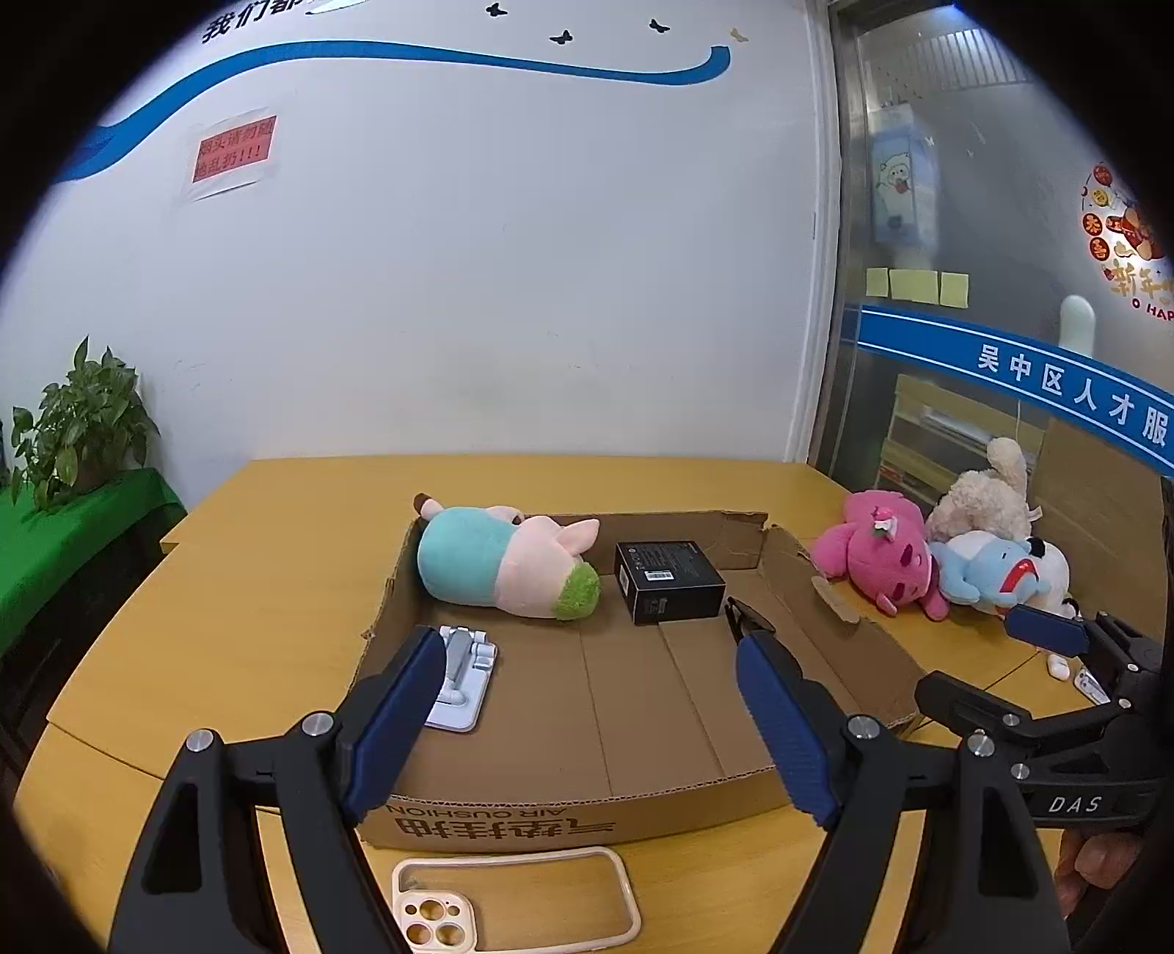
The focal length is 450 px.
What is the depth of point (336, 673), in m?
0.352
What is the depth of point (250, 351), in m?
0.731
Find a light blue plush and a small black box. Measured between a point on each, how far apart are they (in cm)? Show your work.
Light blue plush: pixel (462, 544), depth ≈ 41.9 cm
Small black box: pixel (666, 581), depth ≈ 45.9 cm
Difference in the image plane ≈ 20.5 cm
Depth difference = 45.9 - 41.9 = 4.0 cm
Total distance = √(difference in the image plane² + depth difference²) = √(20.5² + 4.0²) = 20.9 cm
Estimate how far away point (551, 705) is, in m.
0.353
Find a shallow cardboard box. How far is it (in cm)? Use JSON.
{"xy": [613, 730], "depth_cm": 33.4}
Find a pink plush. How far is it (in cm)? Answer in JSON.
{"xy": [878, 548], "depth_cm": 49.5}
